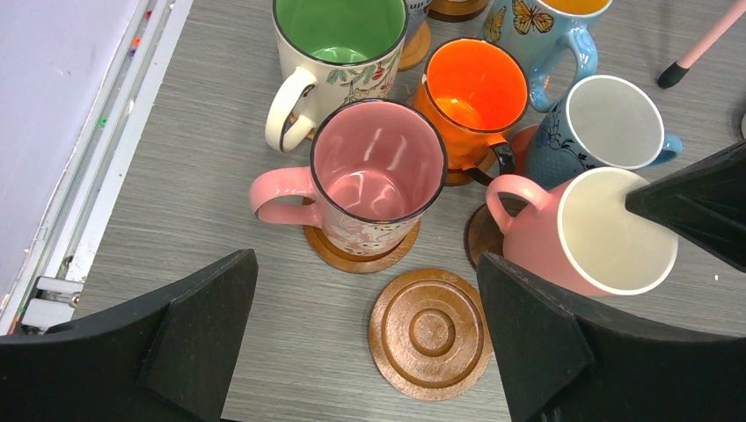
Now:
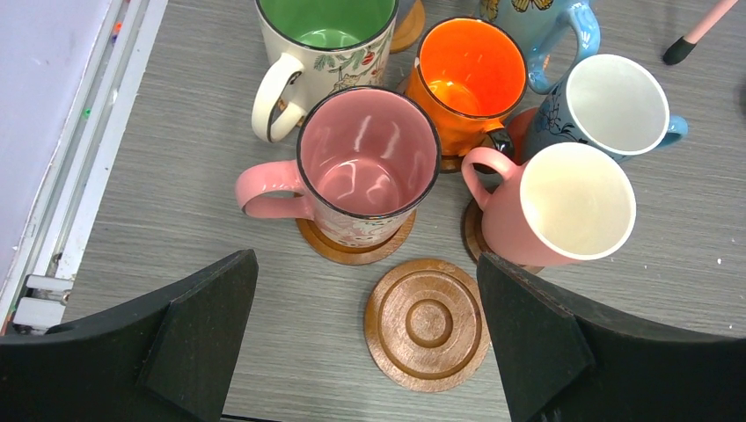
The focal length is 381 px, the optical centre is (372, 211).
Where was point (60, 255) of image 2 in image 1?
[71, 258]
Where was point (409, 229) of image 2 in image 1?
[413, 239]
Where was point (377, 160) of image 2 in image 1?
[384, 171]
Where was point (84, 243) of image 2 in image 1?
[95, 246]
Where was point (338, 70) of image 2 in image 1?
[349, 84]
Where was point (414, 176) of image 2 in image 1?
[420, 187]
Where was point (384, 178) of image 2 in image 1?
[390, 188]
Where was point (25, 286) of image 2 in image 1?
[36, 287]
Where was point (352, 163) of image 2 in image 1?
[360, 174]
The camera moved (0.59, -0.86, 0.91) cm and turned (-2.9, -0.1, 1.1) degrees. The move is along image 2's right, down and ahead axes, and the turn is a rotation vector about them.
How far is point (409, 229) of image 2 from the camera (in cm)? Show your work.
In image 1: (413, 239)
Lens distortion: small
Without the rotation = (413, 239) rotated by (2.9, 0.1, -1.1) degrees = (414, 219)
Parallax in y = 219 − 229 = -10 px
Pixels from centre = 219 − 211 = 8 px
Depth = (focal length × move down − pixels from centre × move ahead) ÷ parallax = (381 × (-0.86) − 8 × 0.91) ÷ (-10) = (-327.66 − 7.28) ÷ (-10) = -334.94 ÷ (-10) = 33.5 cm
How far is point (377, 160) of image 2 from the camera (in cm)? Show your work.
In image 1: (384, 171)
Lens distortion: small
Without the rotation = (384, 171) rotated by (2.9, 0.1, -1.1) degrees = (384, 151)
Parallax in y = 151 − 160 = -9 px, too small to triangulate
Depth ≈ 32.3 cm
